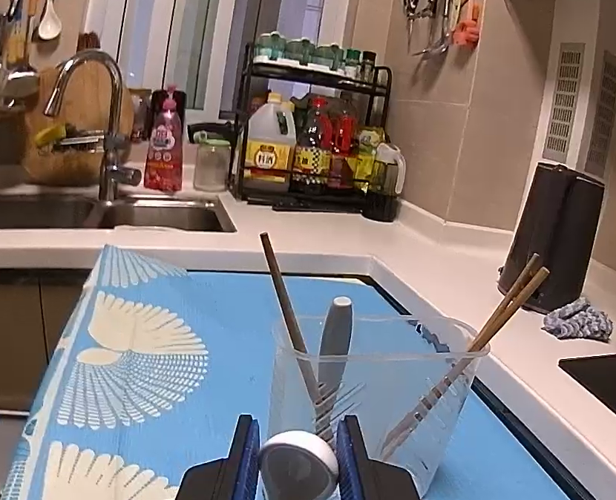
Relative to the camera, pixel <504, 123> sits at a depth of 95.8 cm.
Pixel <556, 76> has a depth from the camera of 92.1 cm.
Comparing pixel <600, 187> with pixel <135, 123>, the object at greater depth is pixel <135, 123>.
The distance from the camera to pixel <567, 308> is 66.3 cm.
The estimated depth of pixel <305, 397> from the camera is 27.6 cm.
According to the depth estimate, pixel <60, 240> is 69.1 cm from the camera.
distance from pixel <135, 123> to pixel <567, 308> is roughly 112.3 cm
